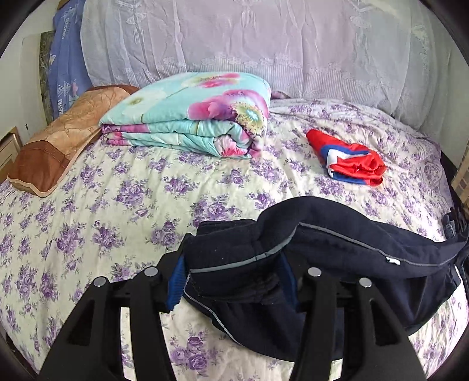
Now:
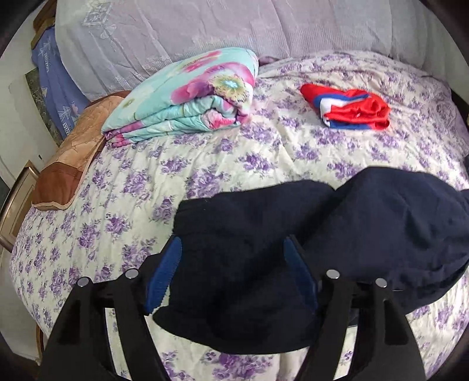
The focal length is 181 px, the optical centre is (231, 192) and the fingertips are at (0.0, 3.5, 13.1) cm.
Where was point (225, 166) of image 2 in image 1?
[236, 200]
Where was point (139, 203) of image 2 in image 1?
[136, 219]
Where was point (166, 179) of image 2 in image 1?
[170, 199]
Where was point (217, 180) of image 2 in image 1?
[227, 213]
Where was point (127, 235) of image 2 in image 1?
[118, 252]
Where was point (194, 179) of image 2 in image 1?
[202, 207]
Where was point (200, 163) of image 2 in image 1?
[209, 190]
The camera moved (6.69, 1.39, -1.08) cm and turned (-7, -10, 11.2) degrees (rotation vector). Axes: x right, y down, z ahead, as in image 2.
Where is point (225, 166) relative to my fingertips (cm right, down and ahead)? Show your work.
Match in image 1: (236, 200)
Lens distortion: small
With the camera's turn undone = (236, 200) rotated by (7, 10, -11.2) degrees = (267, 174)
Disparity in x = 267 - 225 = 42 px
Pixels from centre = 267 - 231 = 36 px
Depth = (focal length * move right - pixels from centre * move ahead) / disparity = (181 * 6.69 - 36 * (-1.08)) / 42 = (1210.89 - (-38.88)) / 42 = 1249.77 / 42 = 29.8 cm
Right of the camera = (x - centre x) * depth / focal length = (225 - 231) * 29.8 / 181 = -1.0 cm
Down from the camera = (y - centre y) * depth / focal length = (166 - 192) * 29.8 / 181 = -4.3 cm
Offset = (right, down, depth) - fingertips = (-1.0, -4.3, 29.8) - (0.0, 3.5, 13.1) = (-1.0, -7.8, 16.7) cm
Between the fingers? no
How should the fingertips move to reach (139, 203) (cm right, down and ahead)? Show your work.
Match in image 1: (136, 219)
Lens distortion: noticeable, but triangulation still works here
With the camera's turn undone = (136, 219) rotated by (7, 10, -11.2) degrees = (178, 209)
Disparity in x = 178 - 139 = 39 px
Pixels from centre = 178 - 231 = -53 px
Depth = (focal length * move right - pixels from centre * move ahead) / disparity = (181 * 6.69 - (-53) * (-1.08)) / 39 = (1210.89 - 57.24) / 39 = 1153.65 / 39 = 29.6 cm
Right of the camera ~ -16.7 cm
Down from the camera ~ 1.9 cm
Offset = (right, down, depth) - fingertips = (-16.7, 1.9, 29.6) - (0.0, 3.5, 13.1) = (-16.7, -1.6, 16.5) cm
Between the fingers? no
